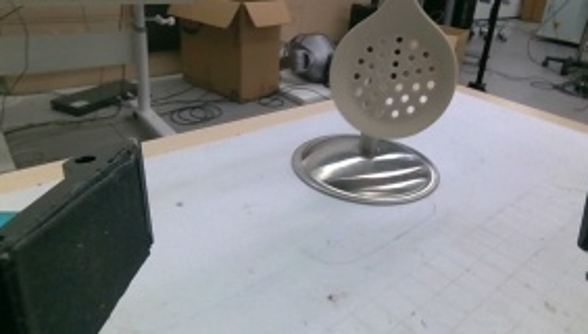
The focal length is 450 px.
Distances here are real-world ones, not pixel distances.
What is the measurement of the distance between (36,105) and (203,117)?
78.6 cm

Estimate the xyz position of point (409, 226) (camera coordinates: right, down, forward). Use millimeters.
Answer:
(96, 49, 372)

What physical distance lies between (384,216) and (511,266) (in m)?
0.10

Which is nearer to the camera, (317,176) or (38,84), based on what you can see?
(317,176)

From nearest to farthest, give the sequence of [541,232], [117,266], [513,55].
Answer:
1. [117,266]
2. [541,232]
3. [513,55]

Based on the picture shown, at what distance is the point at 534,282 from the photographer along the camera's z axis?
318 mm

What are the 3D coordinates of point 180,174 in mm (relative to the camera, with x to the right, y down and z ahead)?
(-105, 6, 429)

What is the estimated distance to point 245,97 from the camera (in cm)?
241.0

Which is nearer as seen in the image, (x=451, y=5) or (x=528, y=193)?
(x=528, y=193)

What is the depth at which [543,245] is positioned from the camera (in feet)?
1.18

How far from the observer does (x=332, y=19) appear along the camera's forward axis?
3212mm

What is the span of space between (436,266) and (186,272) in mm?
176

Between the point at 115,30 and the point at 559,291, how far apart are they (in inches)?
75.02

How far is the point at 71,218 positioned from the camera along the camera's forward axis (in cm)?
6.7

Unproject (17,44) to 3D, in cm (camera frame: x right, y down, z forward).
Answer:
(-98.8, -43.9, 164.3)

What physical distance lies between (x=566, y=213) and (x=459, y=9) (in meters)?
3.57

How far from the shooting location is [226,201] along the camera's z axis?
39.2 centimetres

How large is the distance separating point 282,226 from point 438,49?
0.588ft

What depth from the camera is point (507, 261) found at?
337 millimetres

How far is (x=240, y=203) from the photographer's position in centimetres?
39.1

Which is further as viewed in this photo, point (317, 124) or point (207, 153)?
point (317, 124)

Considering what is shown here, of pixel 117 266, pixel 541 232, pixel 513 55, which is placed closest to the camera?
pixel 117 266

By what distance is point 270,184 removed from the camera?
42.2 cm
